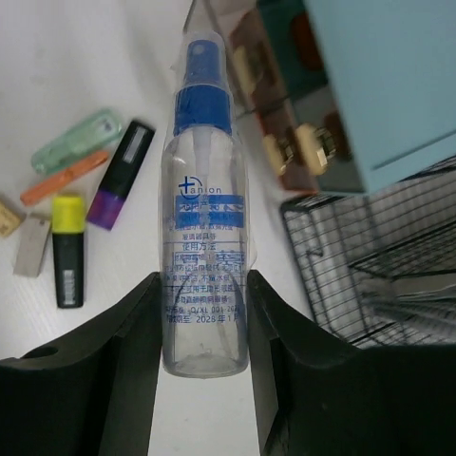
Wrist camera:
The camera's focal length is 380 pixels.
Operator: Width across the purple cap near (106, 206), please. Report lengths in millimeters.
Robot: 24mm
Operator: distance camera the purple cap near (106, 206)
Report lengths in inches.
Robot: 13.4in
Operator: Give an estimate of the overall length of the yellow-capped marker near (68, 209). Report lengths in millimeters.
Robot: 104mm
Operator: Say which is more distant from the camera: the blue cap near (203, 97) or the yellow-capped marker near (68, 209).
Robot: the yellow-capped marker
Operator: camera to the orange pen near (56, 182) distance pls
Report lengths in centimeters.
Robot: 32.3cm
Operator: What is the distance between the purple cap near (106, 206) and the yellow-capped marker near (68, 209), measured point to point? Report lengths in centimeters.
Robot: 3.3cm
